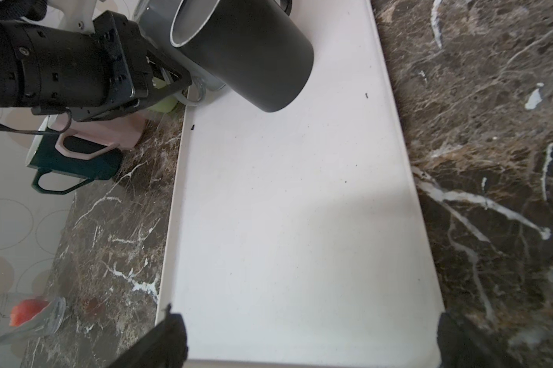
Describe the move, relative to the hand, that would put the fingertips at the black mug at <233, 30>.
Left 2.2 inches, up 3.6 inches, forward 6.0 inches.
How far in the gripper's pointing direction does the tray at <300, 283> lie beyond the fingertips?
3.0 inches.
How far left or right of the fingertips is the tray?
Left 0.3 inches.
